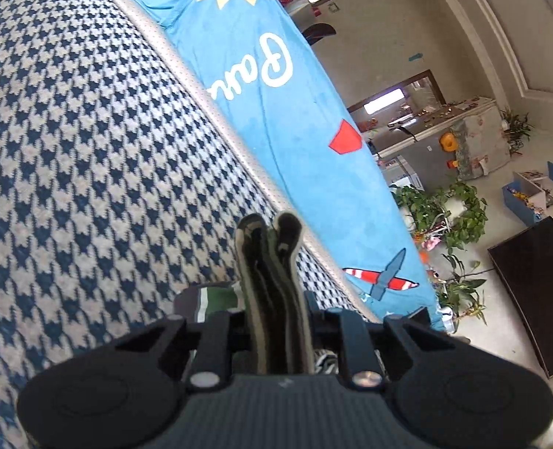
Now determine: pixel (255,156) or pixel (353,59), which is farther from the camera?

pixel (353,59)

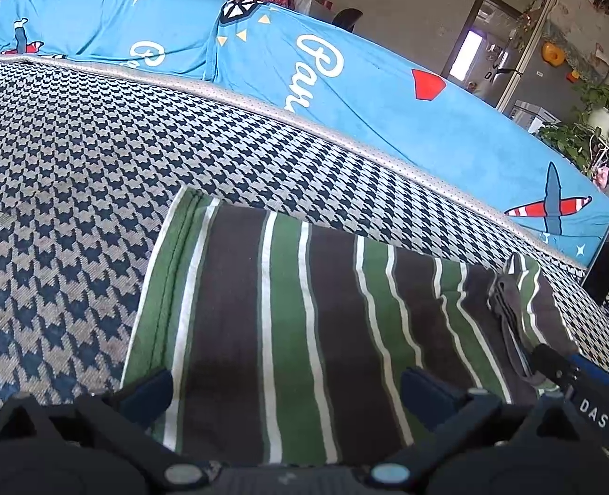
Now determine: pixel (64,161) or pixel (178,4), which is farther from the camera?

pixel (178,4)

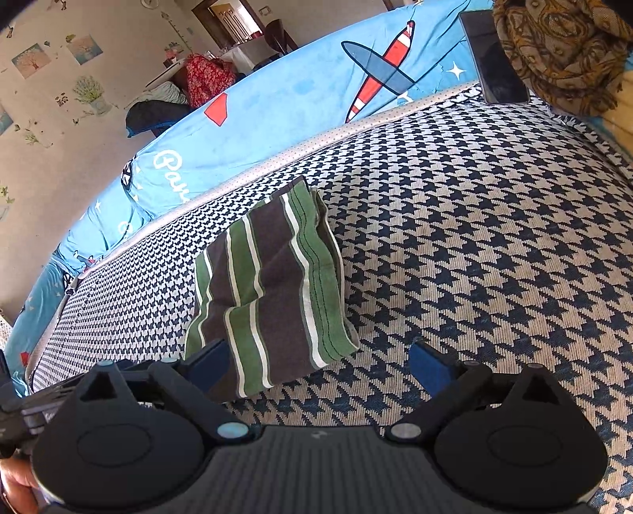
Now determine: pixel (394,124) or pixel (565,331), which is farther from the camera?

pixel (394,124)

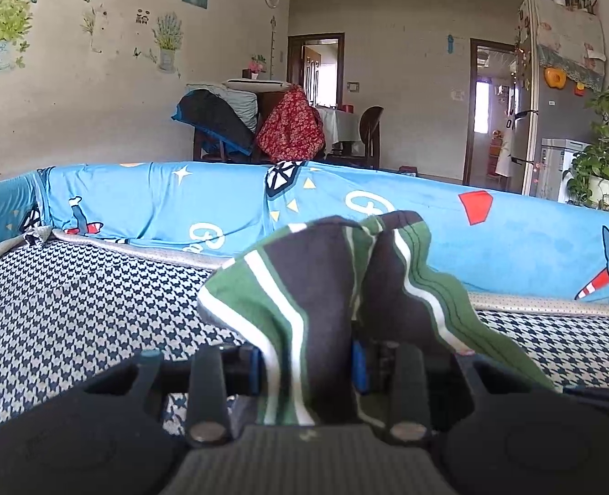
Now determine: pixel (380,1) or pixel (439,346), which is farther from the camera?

pixel (380,1)

